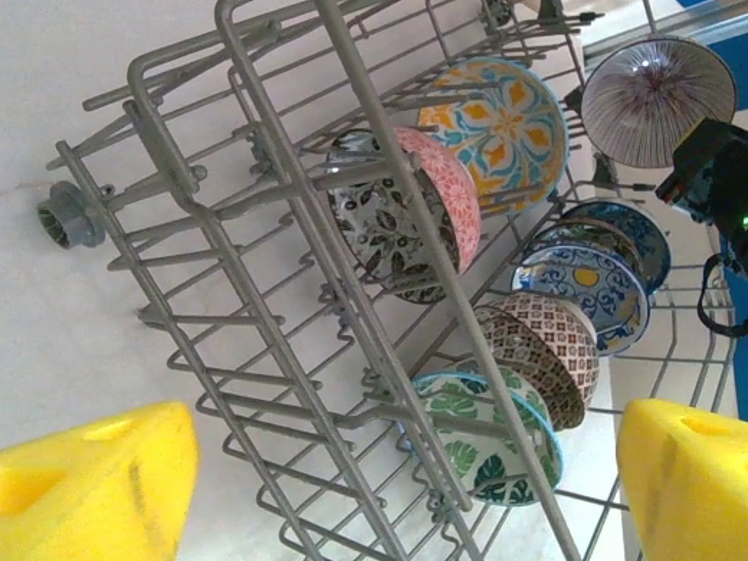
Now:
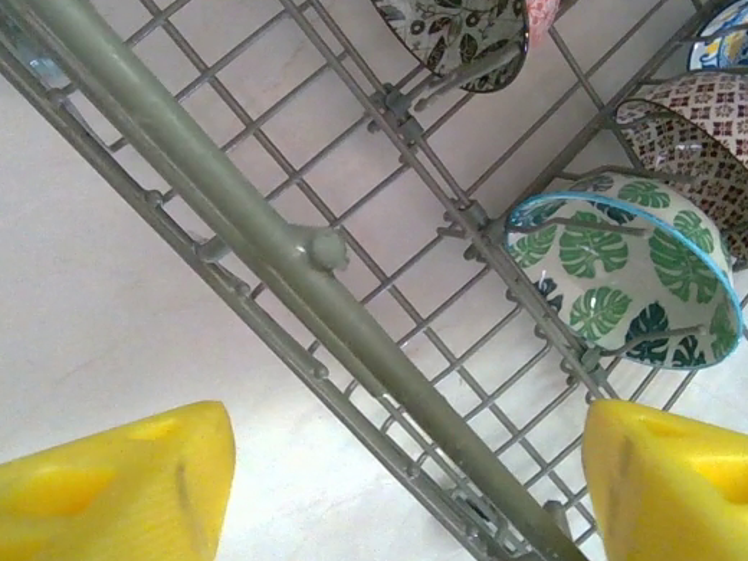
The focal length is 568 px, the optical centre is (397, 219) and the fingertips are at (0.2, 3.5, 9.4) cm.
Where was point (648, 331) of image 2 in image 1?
[490, 477]
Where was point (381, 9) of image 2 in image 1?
[339, 221]
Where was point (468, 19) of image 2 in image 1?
[399, 241]
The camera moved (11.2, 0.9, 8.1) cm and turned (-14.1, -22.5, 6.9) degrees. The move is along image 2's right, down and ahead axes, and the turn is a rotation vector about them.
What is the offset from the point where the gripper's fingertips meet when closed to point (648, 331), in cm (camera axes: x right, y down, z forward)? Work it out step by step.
Same point in image 1: (490, 477)
Lens distortion: small
Without the rotation = (490, 477) rotated by (14.1, 22.5, -6.9) degrees = (757, 321)
Shift in x = 757 − 648 = 109 px
Pixels from centre = 757 − 397 = 360 px
Depth = (focal length × move right − pixels from centre × move ahead) / shift = (568 × 11.2 − 360 × 8.1) / 109 = (6361.6 − 2916) / 109 = 3445.6 / 109 = 31.6 cm
Right of the camera = (x − centre x) × depth / focal length = (648 − 397) × 31.6 / 568 = 14.0 cm
Down from the camera = (y − centre y) × depth / focal length = (331 − 219) × 31.6 / 568 = 6.2 cm
Offset = (right, down, depth) − fingertips = (14.0, 6.2, 31.6) − (0.2, 3.5, 9.4) = (13.8, 2.7, 22.2) cm
Between the fingers? no
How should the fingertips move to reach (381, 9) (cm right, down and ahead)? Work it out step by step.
Same point in image 1: (339, 221)
Lens distortion: small
Without the rotation = (339, 221) rotated by (14.1, 22.5, -6.9) degrees = (561, 67)
Shift in x = 561 − 381 = 180 px
Pixels from centre = 561 − 397 = 164 px
Depth = (focal length × move right − pixels from centre × move ahead) / shift = (568 × 11.2 − 164 × 8.1) / 180 = (6361.6 − 1328.4) / 180 = 5033.2 / 180 = 28.0 cm
Right of the camera = (x − centre x) × depth / focal length = (381 − 397) × 28.0 / 568 = -0.8 cm
Down from the camera = (y − centre y) × depth / focal length = (9 − 219) × 28.0 / 568 = -10.4 cm
Offset = (right, down, depth) − fingertips = (-0.8, -10.4, 28.0) − (0.2, 3.5, 9.4) = (-1.0, -13.9, 18.6) cm
Between the fingers? no
